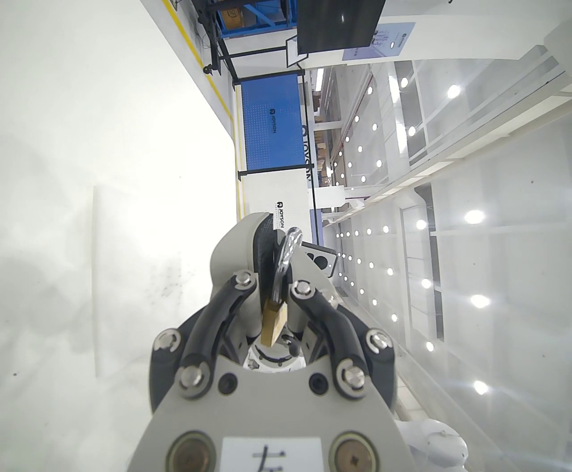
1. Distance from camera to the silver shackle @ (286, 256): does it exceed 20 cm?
no
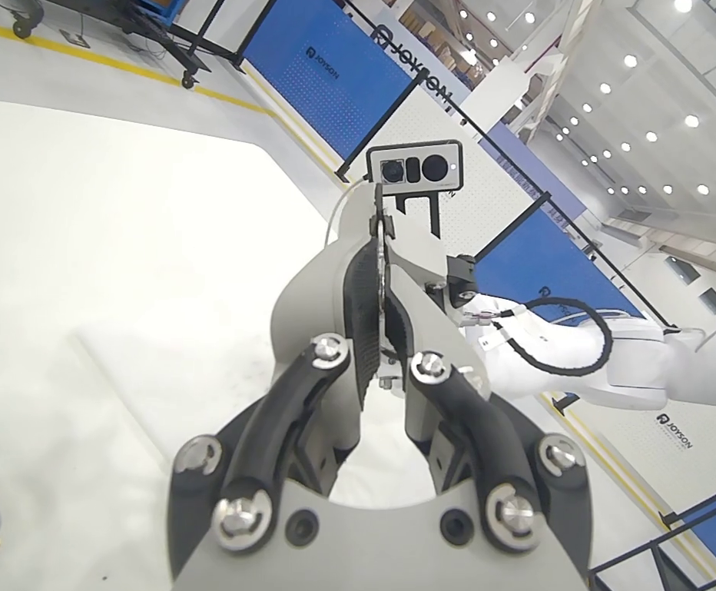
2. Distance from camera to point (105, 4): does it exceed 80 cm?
yes
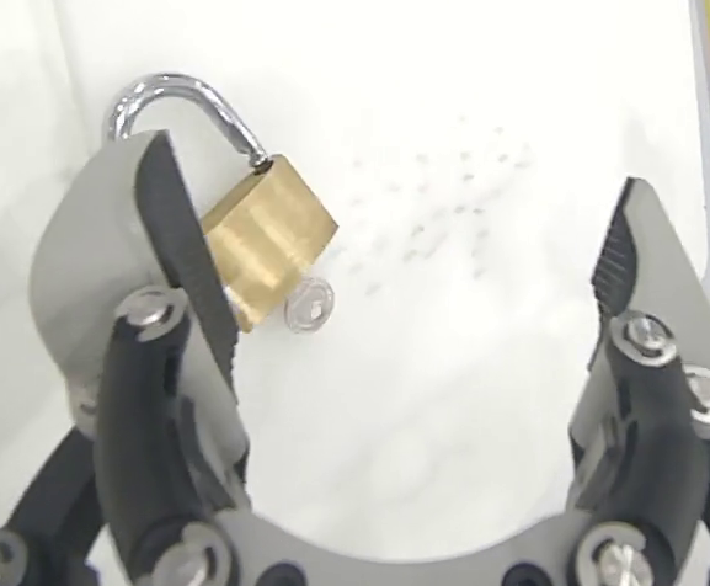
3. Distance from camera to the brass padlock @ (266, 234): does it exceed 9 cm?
yes
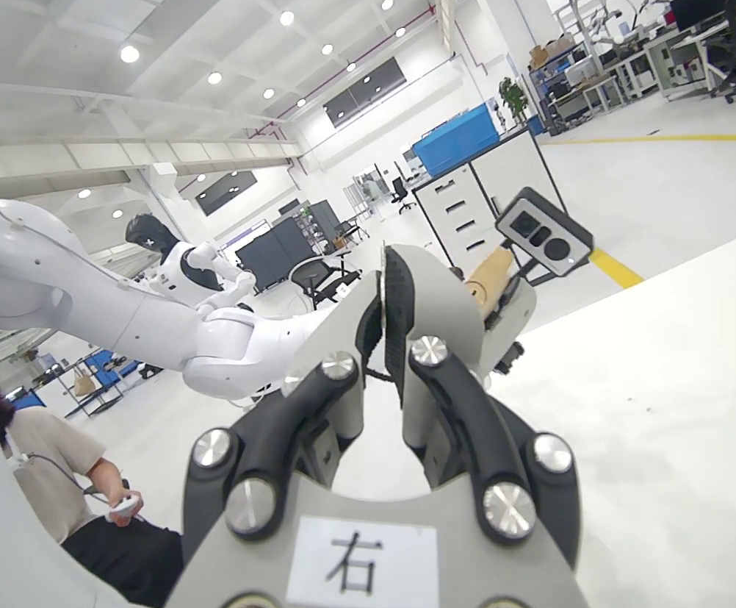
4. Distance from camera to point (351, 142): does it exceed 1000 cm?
no
